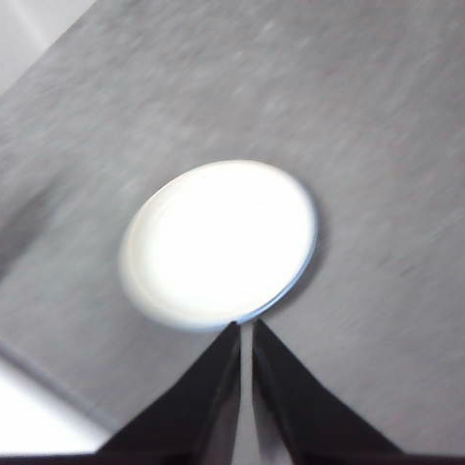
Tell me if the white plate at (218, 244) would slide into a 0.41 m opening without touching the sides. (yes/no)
yes
